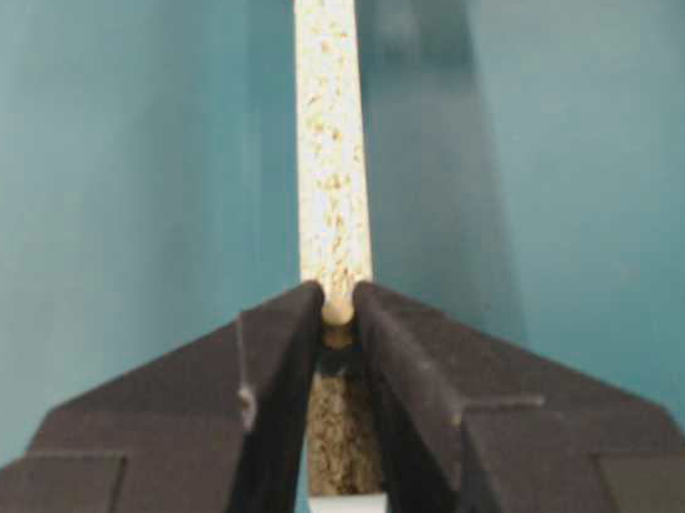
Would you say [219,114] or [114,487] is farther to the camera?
[219,114]

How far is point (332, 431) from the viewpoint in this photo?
0.154 meters

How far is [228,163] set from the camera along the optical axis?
0.765 feet

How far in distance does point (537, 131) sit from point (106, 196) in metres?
0.124

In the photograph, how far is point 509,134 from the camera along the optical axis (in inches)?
9.04

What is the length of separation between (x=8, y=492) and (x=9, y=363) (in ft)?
0.519

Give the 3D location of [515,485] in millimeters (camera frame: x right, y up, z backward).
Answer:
(16, -21, -75)

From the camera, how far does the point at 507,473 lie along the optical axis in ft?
0.249

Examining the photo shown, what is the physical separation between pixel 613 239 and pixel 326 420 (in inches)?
4.08

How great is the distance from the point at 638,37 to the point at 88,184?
6.47 inches

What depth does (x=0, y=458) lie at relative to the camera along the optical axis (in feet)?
0.681

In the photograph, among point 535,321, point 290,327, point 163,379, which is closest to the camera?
point 163,379

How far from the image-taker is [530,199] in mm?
222

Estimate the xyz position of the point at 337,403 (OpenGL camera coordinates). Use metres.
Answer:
(-0.001, -0.028, -0.155)

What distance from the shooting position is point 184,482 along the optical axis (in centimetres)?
7.3

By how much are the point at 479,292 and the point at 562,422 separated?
131 millimetres

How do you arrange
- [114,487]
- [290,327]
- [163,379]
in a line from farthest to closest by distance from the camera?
[290,327] → [163,379] → [114,487]

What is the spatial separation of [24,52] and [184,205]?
0.077m

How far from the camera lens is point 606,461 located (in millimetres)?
78

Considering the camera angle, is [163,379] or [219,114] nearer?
[163,379]

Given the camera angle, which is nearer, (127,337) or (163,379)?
(163,379)

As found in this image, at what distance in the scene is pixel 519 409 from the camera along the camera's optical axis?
8.7 centimetres

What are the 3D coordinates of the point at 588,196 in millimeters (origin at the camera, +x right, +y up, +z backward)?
(66, 16, -221)
